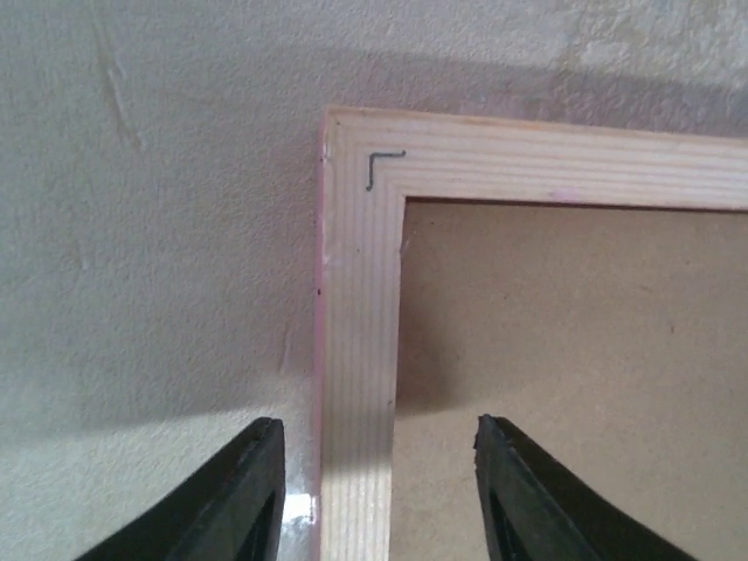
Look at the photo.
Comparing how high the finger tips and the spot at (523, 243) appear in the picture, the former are lower.
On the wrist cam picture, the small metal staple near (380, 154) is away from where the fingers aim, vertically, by 5.6 cm up.
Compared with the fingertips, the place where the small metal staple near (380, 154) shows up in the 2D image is higher.
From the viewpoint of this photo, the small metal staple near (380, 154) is 8.5 cm away.
